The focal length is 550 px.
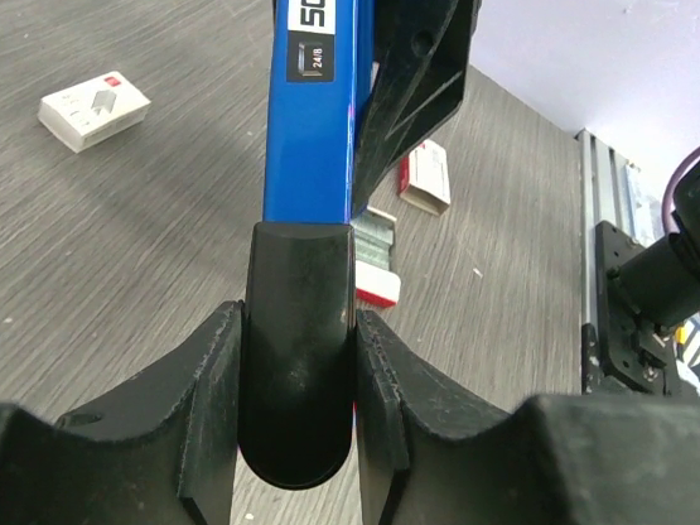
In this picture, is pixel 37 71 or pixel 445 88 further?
pixel 37 71

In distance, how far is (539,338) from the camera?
401mm

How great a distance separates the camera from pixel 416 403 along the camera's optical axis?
80 mm

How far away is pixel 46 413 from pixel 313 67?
0.557 feet

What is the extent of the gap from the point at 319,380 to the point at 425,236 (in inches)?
11.59

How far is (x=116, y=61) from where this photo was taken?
13.86 inches

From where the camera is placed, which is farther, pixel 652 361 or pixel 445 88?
pixel 652 361

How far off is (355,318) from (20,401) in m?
0.155

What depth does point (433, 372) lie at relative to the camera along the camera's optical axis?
98mm

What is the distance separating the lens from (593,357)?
417 mm

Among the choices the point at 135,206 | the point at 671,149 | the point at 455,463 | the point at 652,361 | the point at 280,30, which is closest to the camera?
the point at 455,463

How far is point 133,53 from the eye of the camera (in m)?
0.365

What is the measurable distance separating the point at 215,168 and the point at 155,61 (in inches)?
4.10

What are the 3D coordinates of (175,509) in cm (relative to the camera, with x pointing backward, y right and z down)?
(-7.0, -2.3, 3.2)

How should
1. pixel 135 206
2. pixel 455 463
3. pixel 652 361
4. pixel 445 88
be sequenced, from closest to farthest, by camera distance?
pixel 455 463
pixel 445 88
pixel 135 206
pixel 652 361

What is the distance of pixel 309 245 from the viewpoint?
12.8 cm

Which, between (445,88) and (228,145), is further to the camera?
(228,145)

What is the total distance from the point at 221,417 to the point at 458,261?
32.2 cm

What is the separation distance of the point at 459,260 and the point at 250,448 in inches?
12.15

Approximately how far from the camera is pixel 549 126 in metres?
0.673

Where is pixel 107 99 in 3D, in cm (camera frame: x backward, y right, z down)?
(-30.1, -13.9, -9.4)

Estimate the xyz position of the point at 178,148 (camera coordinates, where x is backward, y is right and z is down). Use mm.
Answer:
(-332, -107, -71)

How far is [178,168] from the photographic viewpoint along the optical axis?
32.2 centimetres
